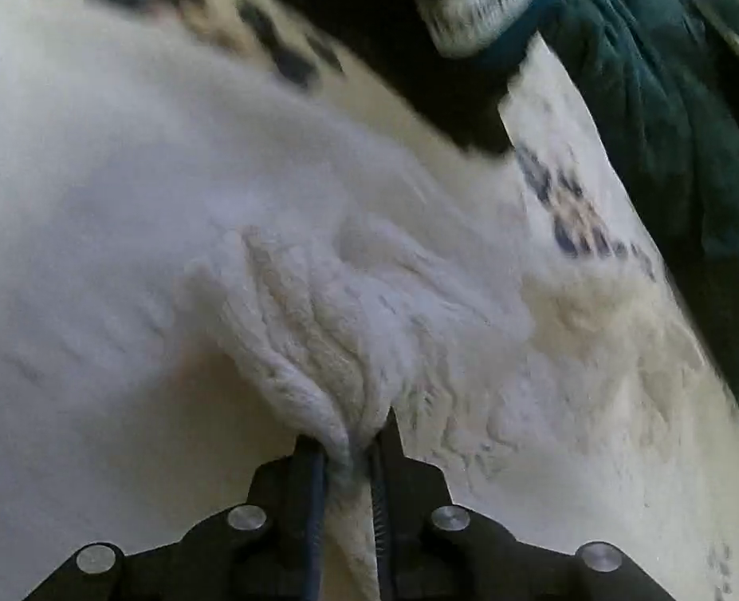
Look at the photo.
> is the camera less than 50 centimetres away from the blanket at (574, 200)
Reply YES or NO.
YES
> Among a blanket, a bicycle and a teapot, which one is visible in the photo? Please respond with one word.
Blanket
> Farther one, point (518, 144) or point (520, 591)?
point (518, 144)
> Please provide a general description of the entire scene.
A black two-jawed gripper pinches a bunched fold of soft, off-white fabric that fills most of the view. Dark blue and tan patterned areas appear on the pale fabric towards the top and right. Dark green fabric and a very dark area are visible near the upper right.
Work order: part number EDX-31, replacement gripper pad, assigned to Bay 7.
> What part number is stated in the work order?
EDX-31
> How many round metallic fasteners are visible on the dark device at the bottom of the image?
There are four round metallic fasteners visible.
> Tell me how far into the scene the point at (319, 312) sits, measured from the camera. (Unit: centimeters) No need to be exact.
approximately 12 centimetres
